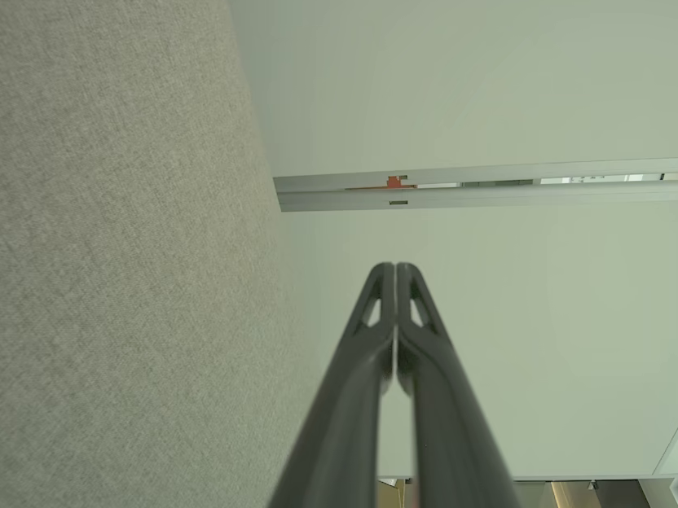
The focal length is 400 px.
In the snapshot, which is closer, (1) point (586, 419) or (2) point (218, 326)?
(2) point (218, 326)

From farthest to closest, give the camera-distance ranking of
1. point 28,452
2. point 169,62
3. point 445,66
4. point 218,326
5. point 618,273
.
point 618,273 → point 445,66 → point 218,326 → point 169,62 → point 28,452

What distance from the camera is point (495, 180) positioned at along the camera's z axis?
0.686 m

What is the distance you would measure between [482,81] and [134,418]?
2.074ft

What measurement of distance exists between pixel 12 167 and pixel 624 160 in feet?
2.573

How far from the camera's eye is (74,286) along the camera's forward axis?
181 mm

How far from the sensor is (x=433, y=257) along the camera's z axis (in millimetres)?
802

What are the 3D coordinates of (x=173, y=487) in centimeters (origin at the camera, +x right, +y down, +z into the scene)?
(-9.7, 13.8, 24.0)

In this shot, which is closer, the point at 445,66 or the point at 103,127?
the point at 103,127

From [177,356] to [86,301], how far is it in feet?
0.246

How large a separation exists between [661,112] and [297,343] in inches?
26.13

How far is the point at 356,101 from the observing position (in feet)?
2.180

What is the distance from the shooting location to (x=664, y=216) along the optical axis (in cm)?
65.9

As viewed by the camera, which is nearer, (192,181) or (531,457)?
(192,181)

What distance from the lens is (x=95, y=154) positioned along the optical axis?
0.637 feet

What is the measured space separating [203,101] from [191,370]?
185 mm

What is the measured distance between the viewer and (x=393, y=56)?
616 millimetres

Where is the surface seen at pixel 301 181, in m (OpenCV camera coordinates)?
(-0.068, -0.141, 0.762)

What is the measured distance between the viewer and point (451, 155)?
68.1 cm

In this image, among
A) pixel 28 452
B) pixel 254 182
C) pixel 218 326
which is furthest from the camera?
pixel 254 182

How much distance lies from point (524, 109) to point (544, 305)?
1.409 feet

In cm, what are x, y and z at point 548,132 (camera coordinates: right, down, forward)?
(35.5, -20.7, 62.3)

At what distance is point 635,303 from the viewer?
0.768 m
